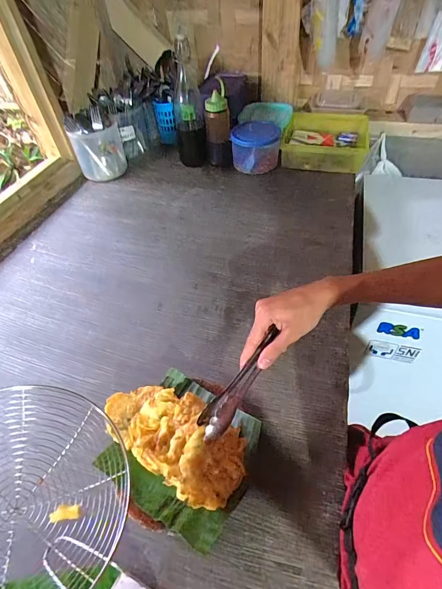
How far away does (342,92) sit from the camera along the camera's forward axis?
1.079 m

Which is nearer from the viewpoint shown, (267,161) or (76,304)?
(76,304)

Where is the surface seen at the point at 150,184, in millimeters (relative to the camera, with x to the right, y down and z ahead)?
(-206, -322, 943)

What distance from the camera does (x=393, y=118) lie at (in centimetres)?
104.5

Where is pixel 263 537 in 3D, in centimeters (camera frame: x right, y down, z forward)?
(5.0, 28.5, 37.8)

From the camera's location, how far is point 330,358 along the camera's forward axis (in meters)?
0.528

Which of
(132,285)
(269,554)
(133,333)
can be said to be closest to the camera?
(269,554)

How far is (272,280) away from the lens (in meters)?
0.682

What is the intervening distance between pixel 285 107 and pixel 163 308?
82.8cm

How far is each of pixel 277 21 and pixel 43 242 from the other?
0.845 metres

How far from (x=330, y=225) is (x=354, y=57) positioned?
639 millimetres

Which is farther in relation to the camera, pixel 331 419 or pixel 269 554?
pixel 331 419

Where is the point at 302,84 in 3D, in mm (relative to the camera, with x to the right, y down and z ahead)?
(267, -691, 1063)

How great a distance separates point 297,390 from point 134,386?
0.842 feet

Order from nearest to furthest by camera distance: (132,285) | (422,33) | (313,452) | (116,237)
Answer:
1. (313,452)
2. (132,285)
3. (116,237)
4. (422,33)

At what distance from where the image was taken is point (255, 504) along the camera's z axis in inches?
15.70

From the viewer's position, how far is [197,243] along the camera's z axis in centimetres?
74.3

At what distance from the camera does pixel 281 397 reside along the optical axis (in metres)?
0.492

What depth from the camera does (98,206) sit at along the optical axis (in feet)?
2.905

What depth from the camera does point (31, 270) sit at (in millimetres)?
721

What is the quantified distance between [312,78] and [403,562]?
116.5cm

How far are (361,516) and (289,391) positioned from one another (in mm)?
184

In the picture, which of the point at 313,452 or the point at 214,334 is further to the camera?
the point at 214,334
